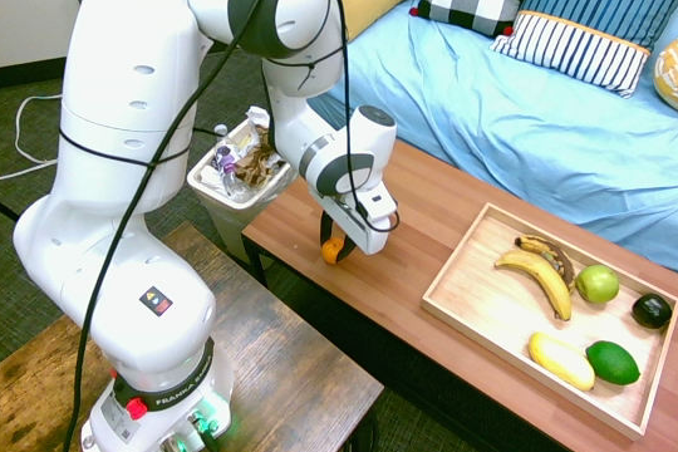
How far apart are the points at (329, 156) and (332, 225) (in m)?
0.284
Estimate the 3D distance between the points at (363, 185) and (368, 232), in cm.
13.2
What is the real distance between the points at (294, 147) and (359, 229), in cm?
22.2
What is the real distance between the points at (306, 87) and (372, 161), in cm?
25.2
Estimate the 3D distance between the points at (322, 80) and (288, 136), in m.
0.245
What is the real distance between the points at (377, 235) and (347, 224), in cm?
8.1
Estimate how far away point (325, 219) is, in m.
1.035
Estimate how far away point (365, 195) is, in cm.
90.7
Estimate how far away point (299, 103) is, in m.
0.650
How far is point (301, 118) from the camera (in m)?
0.835
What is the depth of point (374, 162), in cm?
83.4
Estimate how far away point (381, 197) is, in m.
0.918
